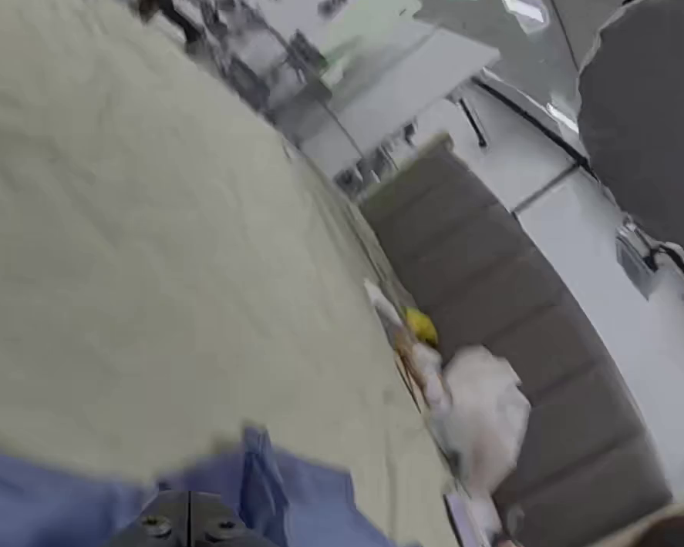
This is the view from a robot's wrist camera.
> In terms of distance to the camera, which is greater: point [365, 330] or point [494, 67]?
Point [494, 67].
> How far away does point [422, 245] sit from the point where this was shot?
120.6cm.
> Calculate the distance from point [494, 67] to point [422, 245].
222.5cm.
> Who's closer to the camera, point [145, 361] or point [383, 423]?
Point [145, 361].
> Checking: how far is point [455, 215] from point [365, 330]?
71.0cm.
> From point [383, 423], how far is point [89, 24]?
58.1cm.
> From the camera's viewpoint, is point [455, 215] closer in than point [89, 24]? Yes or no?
No.
